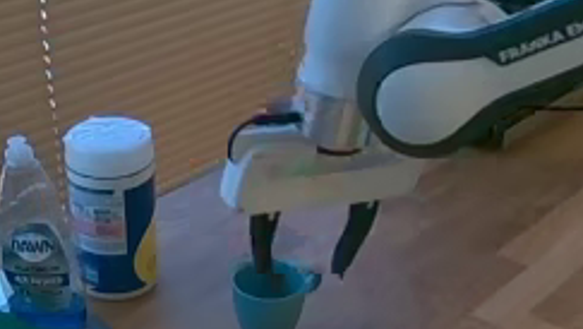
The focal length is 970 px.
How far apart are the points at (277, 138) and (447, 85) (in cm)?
20.0
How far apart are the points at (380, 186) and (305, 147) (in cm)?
10.3
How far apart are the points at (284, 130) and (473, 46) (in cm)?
22.5
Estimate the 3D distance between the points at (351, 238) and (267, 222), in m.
0.104
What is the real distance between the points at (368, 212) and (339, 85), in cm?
17.6
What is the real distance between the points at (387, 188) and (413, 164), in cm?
3.4
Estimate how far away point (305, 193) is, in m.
0.915
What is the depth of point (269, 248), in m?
0.951
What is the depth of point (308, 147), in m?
0.884
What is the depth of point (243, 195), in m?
0.892
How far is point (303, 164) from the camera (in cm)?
89.7
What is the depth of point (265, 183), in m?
0.892
